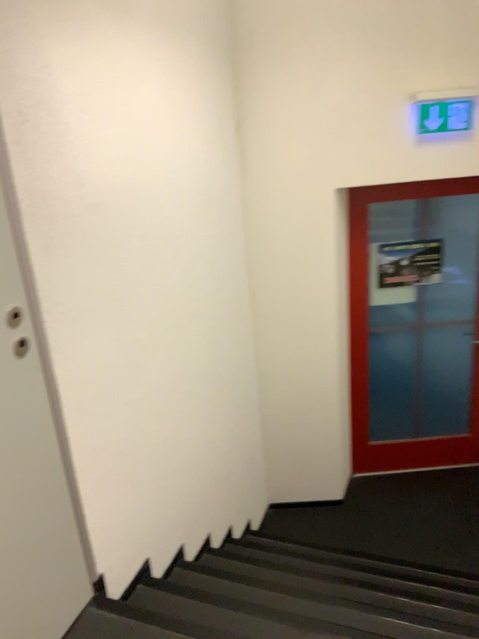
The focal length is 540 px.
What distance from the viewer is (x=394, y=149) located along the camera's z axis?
2887 mm

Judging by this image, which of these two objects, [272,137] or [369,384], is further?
[369,384]

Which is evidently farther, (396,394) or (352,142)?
(396,394)

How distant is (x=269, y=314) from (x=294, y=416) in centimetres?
72

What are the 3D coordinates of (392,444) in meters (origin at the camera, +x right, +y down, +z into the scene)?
(1.11, 0.95, 3.86)

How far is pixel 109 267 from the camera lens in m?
1.75

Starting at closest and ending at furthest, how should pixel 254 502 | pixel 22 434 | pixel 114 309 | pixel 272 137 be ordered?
1. pixel 22 434
2. pixel 114 309
3. pixel 272 137
4. pixel 254 502

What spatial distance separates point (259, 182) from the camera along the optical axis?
293cm

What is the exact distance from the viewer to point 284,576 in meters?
2.40

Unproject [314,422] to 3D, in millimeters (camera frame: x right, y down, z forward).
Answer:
(487, 700, 3430)

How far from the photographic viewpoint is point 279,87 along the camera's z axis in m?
2.78

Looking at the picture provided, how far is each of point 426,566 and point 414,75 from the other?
8.43 feet

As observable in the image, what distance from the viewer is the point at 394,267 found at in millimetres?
3426

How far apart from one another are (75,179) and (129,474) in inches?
40.5

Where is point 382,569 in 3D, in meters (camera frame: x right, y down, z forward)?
(0.72, 1.30, 2.71)

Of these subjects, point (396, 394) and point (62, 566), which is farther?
point (396, 394)

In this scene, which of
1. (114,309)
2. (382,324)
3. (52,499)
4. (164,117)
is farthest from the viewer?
(382,324)

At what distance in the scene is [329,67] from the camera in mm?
2752

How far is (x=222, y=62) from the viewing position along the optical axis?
2.48 meters

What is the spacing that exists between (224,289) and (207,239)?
0.33 meters

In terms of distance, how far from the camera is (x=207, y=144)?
2367 mm

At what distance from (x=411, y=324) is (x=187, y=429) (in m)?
1.91

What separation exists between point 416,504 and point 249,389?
1.50 meters
